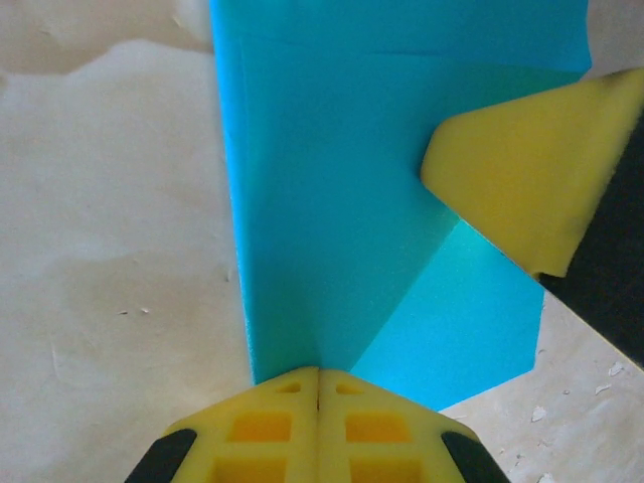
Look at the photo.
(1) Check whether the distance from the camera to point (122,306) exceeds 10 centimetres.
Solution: no
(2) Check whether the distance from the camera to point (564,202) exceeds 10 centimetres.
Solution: no
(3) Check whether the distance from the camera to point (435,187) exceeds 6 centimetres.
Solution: yes
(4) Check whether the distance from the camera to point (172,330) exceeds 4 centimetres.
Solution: yes
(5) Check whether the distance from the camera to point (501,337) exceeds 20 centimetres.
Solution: no
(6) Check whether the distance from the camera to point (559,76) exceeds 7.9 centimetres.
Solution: yes
